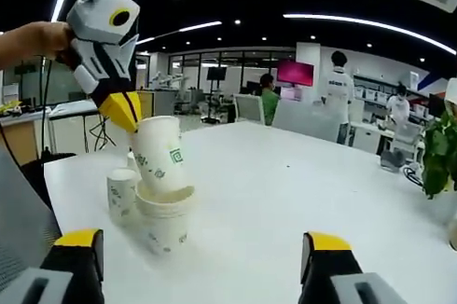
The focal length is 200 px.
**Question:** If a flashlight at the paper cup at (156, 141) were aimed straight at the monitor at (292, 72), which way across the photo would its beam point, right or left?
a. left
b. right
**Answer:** b.

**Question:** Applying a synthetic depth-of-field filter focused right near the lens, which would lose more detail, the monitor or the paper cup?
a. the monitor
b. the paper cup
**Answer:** a.

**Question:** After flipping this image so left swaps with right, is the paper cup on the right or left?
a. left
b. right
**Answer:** b.

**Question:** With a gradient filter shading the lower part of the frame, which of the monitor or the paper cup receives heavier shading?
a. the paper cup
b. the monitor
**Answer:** a.

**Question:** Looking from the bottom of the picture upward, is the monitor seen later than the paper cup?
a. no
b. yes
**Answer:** b.

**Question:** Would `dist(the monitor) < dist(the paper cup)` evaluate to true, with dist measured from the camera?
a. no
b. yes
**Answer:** a.

